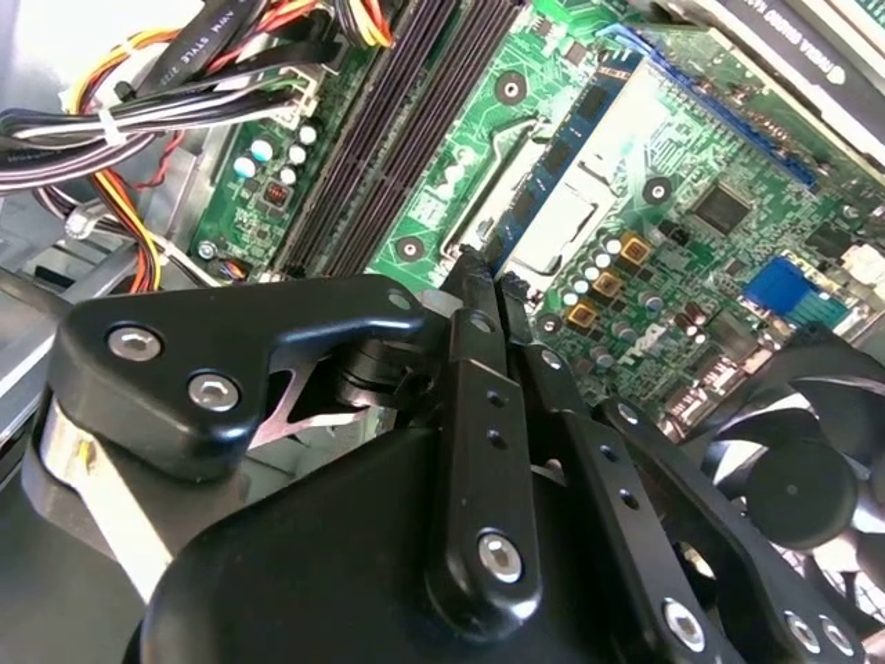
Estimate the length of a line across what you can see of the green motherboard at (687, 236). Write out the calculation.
Physical size: about 18.2 cm
Edge pixels: (466, 105), (851, 334)
Apparent size = sqrt((851 - 466)^2 + (334 - 105)^2) = 448 px
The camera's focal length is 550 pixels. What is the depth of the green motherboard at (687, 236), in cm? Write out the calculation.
Depth = focal length * physical size / apparent size = 550 * 18.2 / 448 = 22.3 cm
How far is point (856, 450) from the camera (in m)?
0.173
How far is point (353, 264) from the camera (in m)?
0.231
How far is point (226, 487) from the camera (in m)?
0.071
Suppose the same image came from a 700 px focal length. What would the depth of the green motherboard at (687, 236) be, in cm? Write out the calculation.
Depth = focal length * physical size / apparent size = 700 * 18.2 / 448 = 28.4 cm
